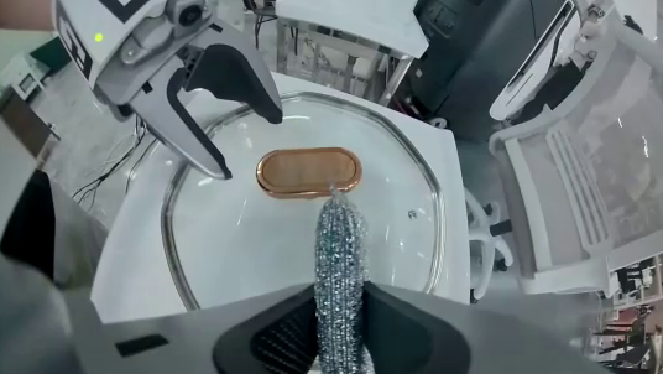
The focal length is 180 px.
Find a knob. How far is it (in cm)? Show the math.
Location: (308, 171)
Endpoints: (256, 175), (361, 170)
Span in pixels = sqrt((361 - 256)^2 + (175 - 170)^2) = 105 px
Real span: about 7.5 cm
Distance from the camera = focal length * real span / span in pixels = 180 * 7.5 / 105 = 12.9 cm
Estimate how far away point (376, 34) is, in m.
0.457
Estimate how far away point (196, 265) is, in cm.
14.4
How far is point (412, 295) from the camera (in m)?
0.086
